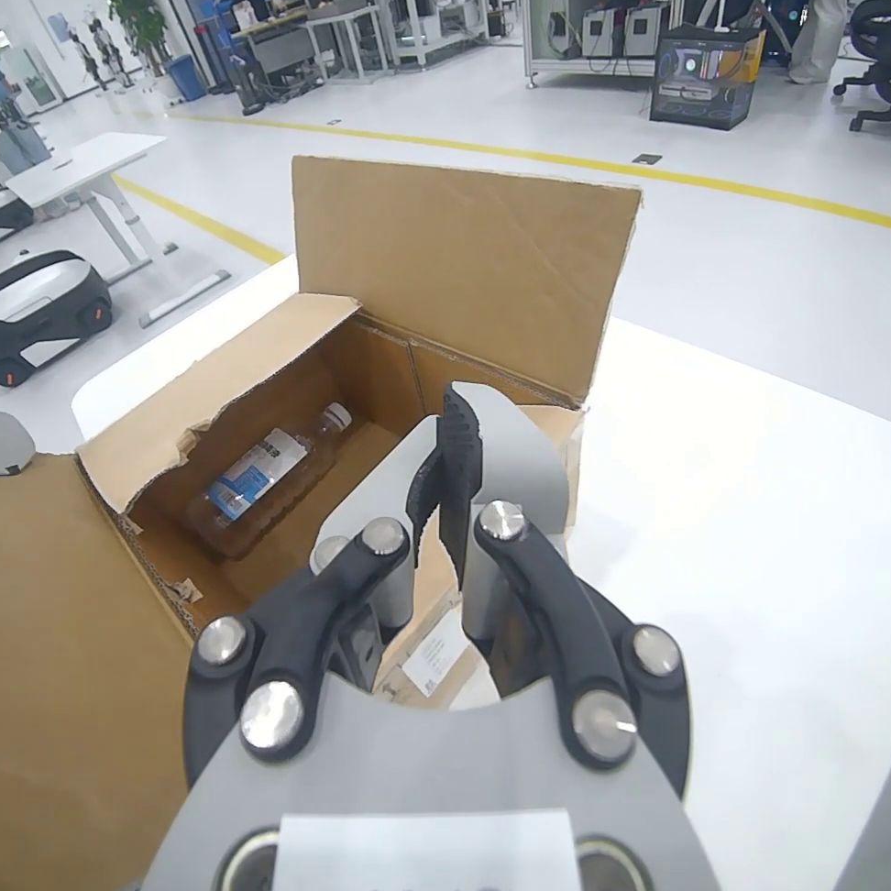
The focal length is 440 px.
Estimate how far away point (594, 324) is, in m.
0.243
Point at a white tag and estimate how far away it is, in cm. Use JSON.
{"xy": [483, 864], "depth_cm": 4.9}
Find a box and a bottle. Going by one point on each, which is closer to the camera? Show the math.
Box: at (707, 71), depth ≈ 208.5 cm
Bottle: at (283, 465), depth ≈ 42.3 cm
Comparison: 42.3 < 208.5
Closer: bottle
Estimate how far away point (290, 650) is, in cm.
6.6
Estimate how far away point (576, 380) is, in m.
0.264
